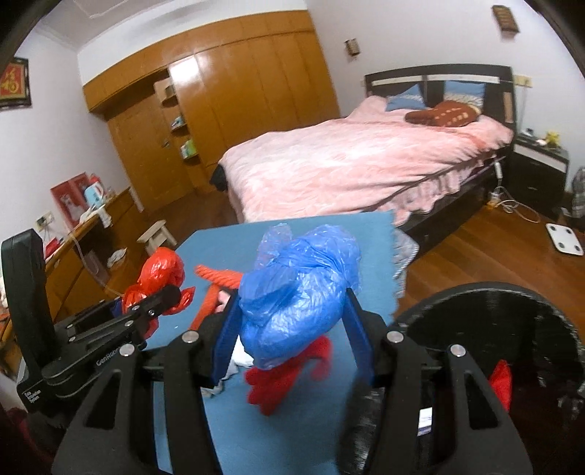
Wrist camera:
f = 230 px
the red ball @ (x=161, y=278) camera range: 6.5 in
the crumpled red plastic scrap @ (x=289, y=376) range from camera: 8.9 in
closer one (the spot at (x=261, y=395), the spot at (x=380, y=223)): the spot at (x=261, y=395)
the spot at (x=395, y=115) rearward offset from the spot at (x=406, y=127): 17.0 in
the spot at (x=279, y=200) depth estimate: 27.6 in
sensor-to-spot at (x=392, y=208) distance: 31.0 in
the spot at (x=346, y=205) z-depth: 27.3 in
